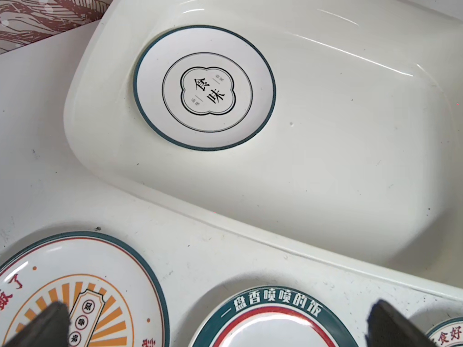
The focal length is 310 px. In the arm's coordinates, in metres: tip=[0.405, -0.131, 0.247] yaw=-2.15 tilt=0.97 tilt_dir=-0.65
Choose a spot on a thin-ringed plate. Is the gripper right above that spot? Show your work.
Thin-ringed plate: at (84, 270)
Going straight down, the gripper lands at: (191, 319)
Error right in the picture ≈ -0.104 m
Error up in the picture ≈ 0.041 m
Picture right, in the arm's axes = (cos(yaw), sin(yaw)) = (cos(-2.15), sin(-2.15)) = (-0.547, -0.837)
Picture up, in the arm's axes = (-sin(yaw), cos(yaw)) = (0.837, -0.547)
Move = error right * picture right + error up * picture up = -0.104 * (-0.547, -0.837) + 0.041 * (0.837, -0.547) = (0.091, 0.065) m
Goal = tip + move = (0.405, -0.131) + (0.091, 0.065) = (0.496, -0.066) m
Length of the move = sqrt(0.091^2 + 0.065^2) = 0.112 m
Lined up (within 0.02 m)? 0.112 >= 0.02, so no
